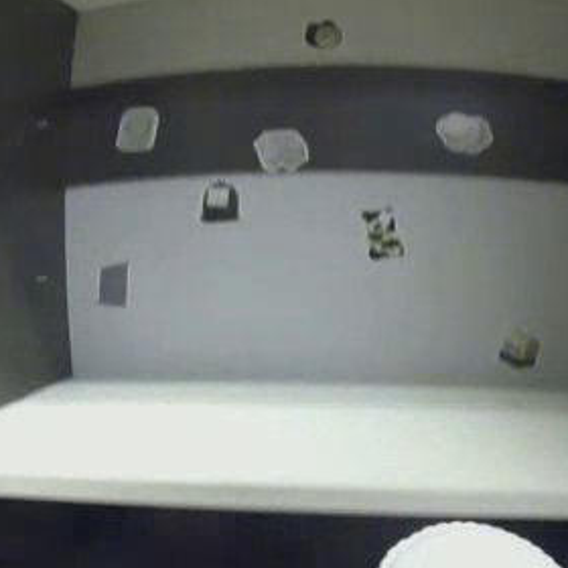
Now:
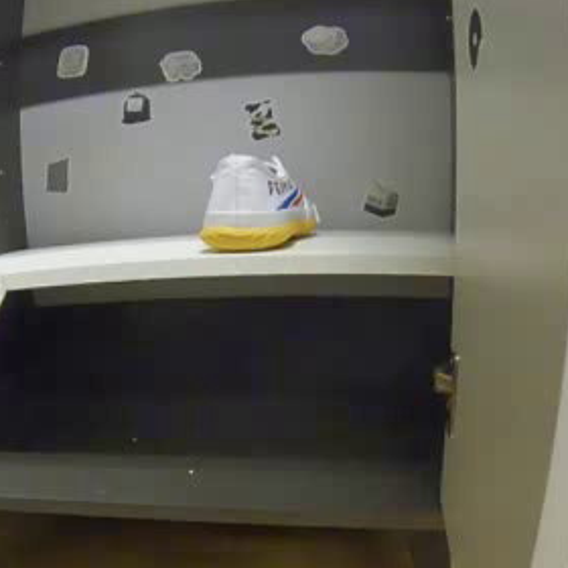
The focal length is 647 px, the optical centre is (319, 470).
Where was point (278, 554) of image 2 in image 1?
out of view
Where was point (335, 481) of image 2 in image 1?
out of view
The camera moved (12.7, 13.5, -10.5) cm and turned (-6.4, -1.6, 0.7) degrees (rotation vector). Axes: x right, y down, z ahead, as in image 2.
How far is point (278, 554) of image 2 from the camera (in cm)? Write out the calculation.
In image 1: out of view, so can't triangulate
Estimated depth ~ 64.0 cm
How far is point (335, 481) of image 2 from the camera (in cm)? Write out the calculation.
In image 1: out of view, so can't triangulate
Estimated depth ~ 52.6 cm
